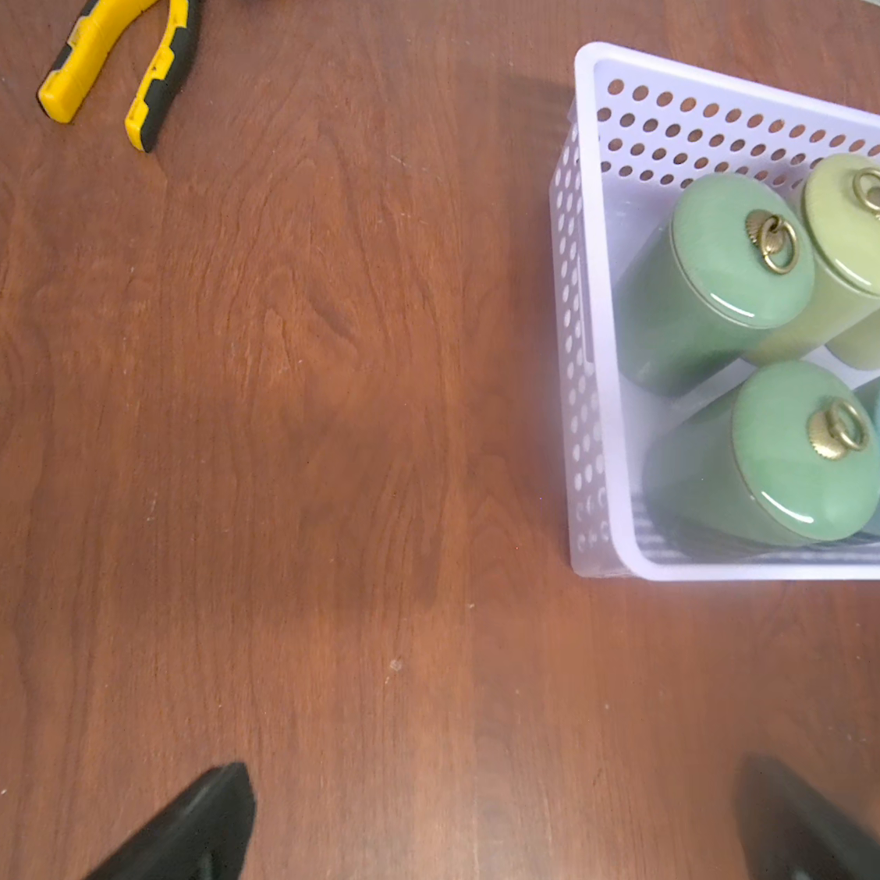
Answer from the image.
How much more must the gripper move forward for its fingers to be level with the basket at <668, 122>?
30.5 centimeters from the fingertips.
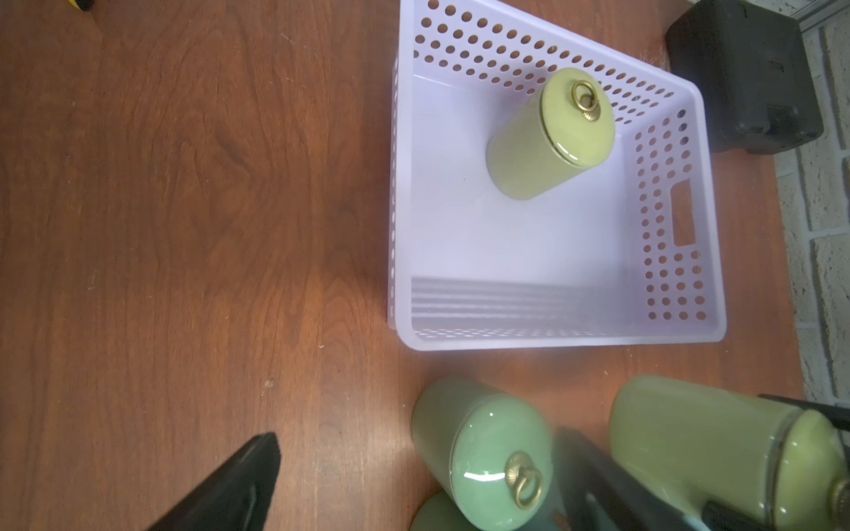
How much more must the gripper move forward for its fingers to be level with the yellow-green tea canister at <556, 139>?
19.9 centimeters from the fingertips.
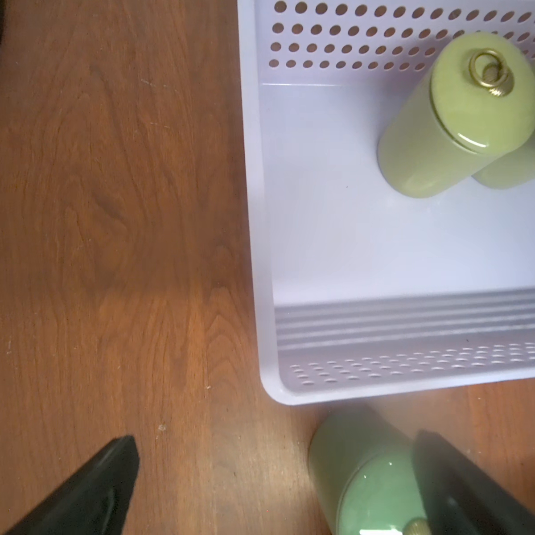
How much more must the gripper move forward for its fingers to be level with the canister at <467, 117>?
15.4 centimeters from the fingertips.
